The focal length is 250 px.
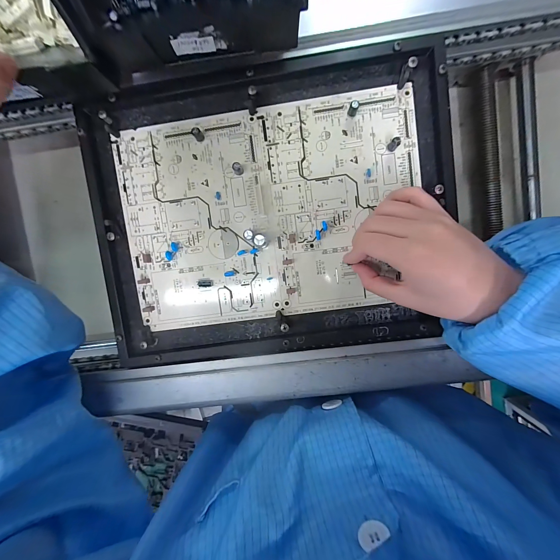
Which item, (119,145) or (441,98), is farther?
(119,145)

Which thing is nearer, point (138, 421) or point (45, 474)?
point (45, 474)

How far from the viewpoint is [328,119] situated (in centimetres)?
23.0

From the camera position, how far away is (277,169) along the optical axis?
236 millimetres

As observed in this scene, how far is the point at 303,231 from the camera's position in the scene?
0.786 feet

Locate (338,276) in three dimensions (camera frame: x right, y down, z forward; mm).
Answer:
(57, -4, 241)

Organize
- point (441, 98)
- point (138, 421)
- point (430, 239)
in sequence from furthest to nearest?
point (138, 421) → point (441, 98) → point (430, 239)

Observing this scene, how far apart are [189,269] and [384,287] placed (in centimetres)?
18.3

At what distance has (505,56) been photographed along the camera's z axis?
0.828 feet

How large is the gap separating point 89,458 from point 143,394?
2.57 inches

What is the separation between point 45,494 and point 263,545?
0.595 ft

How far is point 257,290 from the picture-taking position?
9.67 inches

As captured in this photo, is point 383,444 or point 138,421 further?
point 138,421

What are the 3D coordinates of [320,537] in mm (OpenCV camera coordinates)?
(27, 170, 163)

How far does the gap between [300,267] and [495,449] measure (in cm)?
23.7

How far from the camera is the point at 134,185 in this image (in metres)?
0.243

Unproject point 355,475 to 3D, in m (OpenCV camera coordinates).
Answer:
(0.058, 0.150, 0.189)

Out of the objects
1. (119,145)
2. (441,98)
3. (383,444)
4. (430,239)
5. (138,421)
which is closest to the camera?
(430,239)

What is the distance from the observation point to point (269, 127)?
23.3 cm

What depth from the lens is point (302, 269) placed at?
9.53 inches

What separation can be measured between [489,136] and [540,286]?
24.4cm

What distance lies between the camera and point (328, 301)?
0.243 metres

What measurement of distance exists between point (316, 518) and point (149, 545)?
0.112 metres
